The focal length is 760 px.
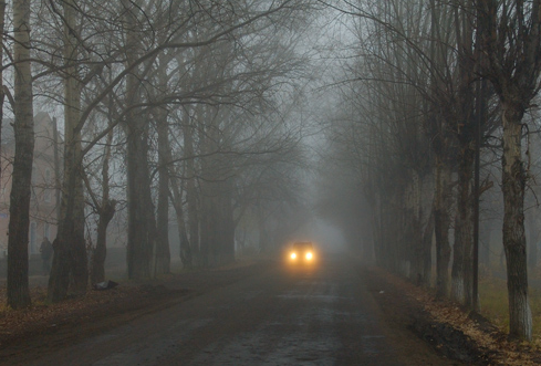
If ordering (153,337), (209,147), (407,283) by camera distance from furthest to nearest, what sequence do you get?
(209,147)
(407,283)
(153,337)

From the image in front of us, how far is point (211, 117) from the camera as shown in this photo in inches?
1457

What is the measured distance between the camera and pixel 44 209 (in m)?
48.9

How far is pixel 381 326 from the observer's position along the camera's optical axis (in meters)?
15.1

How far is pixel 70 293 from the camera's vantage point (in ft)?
67.3

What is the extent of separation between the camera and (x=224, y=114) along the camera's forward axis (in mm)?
39317

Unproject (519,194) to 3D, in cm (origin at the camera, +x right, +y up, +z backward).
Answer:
(443, -19, -1397)

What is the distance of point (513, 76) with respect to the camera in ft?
45.6

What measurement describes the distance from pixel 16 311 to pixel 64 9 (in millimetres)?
7006

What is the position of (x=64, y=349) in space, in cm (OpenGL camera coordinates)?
(-305, -248, -1115)

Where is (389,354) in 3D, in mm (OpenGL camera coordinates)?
(1731, -2497, -11370)

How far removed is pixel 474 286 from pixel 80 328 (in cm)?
894

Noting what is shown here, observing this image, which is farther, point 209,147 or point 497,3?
point 209,147

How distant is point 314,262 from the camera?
202 feet

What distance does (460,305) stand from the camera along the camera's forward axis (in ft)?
65.0

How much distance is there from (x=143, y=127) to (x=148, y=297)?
733 cm

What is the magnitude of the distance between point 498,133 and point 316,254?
50.4m

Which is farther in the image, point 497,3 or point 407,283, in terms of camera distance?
point 407,283

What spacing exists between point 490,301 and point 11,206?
1427 cm

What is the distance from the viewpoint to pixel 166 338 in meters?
12.4

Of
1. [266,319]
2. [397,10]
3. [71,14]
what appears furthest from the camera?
[397,10]

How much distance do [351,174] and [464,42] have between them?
40.2 metres

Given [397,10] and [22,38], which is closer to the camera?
[22,38]
